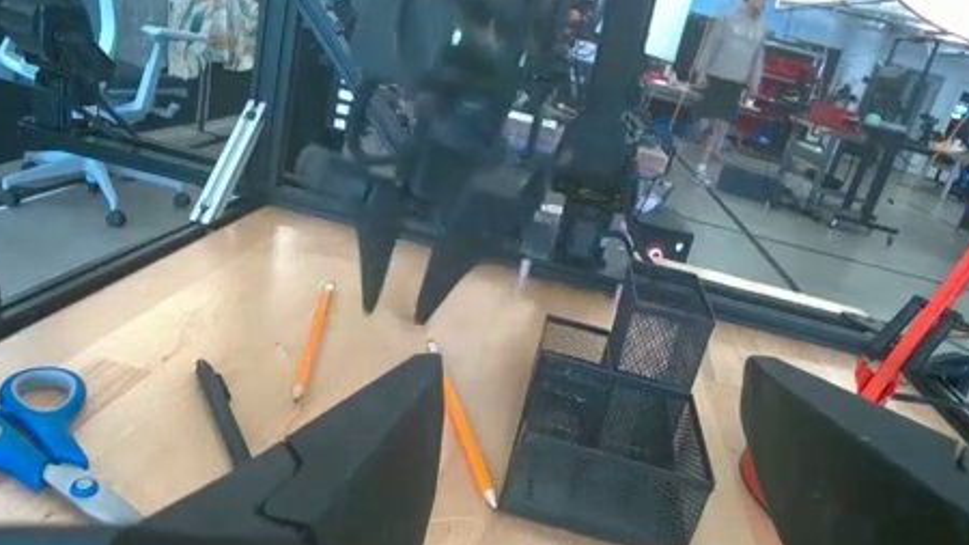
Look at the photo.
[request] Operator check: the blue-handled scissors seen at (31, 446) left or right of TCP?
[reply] From what I can see, left.
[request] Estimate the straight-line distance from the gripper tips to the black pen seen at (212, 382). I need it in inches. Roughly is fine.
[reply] That's about 15 inches.
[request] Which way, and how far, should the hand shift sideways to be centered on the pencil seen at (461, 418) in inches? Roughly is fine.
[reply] Roughly 2 inches to the left.
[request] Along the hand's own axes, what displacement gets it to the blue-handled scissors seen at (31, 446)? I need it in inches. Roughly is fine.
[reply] Shift 10 inches to the left, 6 inches down and 8 inches forward.
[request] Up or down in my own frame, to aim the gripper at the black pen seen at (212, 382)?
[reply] To aim directly at the black pen seen at (212, 382), the end effector must shift, in its own frame, down.
